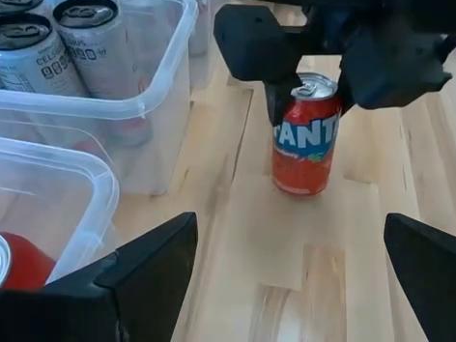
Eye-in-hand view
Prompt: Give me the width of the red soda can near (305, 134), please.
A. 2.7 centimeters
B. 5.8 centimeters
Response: B

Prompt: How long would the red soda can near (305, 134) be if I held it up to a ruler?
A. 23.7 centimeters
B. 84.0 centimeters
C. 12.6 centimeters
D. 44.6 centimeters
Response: C

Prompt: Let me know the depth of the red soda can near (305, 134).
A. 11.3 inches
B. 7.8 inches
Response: A

